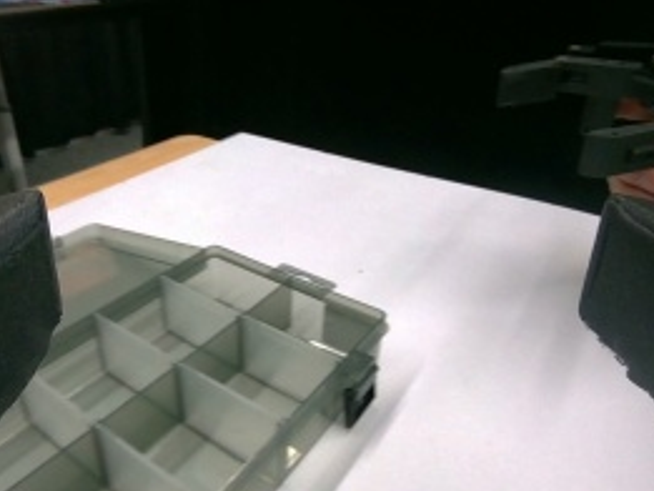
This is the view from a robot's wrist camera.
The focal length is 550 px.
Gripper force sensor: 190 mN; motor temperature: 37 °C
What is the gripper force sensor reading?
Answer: The gripper force sensor reads 190 mN.
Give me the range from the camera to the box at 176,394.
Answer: 0.267 metres
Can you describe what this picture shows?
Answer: A see-through, smoky grey plastic case with divided compartments sits on a white-covered table, with dark gripper fingers at the left and right edges and a dark background behind.
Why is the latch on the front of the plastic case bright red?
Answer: The latch isn't red; it is black.
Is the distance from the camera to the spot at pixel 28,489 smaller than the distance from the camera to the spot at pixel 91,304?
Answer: yes
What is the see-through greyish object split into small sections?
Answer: It is a plastic organizer box with compartments.
